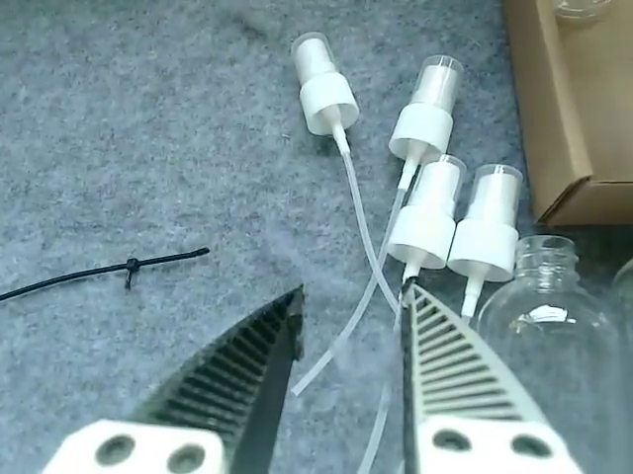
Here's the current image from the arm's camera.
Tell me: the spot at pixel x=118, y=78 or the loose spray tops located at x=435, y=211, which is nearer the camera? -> The loose spray tops located at x=435, y=211.
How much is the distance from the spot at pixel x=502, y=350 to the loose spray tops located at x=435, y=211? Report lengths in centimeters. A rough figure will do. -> ~6 centimeters.
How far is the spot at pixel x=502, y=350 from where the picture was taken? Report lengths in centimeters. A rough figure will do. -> ~16 centimeters.
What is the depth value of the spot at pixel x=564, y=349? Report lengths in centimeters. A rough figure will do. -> ~16 centimeters.
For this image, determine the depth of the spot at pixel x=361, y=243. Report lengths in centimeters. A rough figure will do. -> ~18 centimeters.
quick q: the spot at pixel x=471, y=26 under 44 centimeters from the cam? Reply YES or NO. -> YES.
